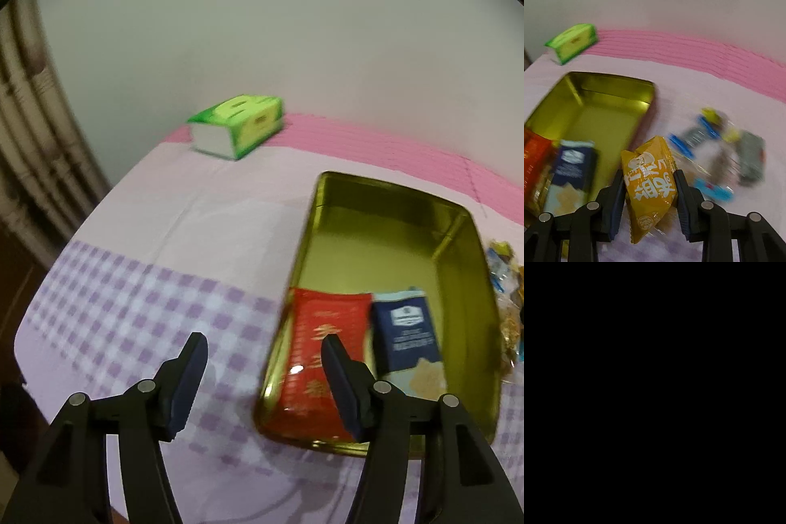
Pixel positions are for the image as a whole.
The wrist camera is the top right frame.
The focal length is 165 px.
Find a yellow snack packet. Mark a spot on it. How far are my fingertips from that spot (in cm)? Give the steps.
Where the fingertips would meet: pixel (650, 178), depth ≈ 12.9 cm
Yellow snack packet: pixel (651, 178), depth ≈ 10.0 cm
Forward = object depth - fingertip depth = 10.0 - 12.9 = -2.9 cm
Right of the fingertips ≈ 0.0 cm
Down from the fingertips ≈ -0.8 cm
Straight-line distance = √(forward² + right² + down²) = √((-2.9)² + 0.0² + (-0.8)²) = 3.0 cm
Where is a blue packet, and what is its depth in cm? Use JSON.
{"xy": [573, 167], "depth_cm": 19.2}
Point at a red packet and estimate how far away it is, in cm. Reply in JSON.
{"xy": [530, 164], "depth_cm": 18.2}
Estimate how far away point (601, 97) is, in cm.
27.5
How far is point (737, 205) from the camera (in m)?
0.16
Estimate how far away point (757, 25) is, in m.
0.25
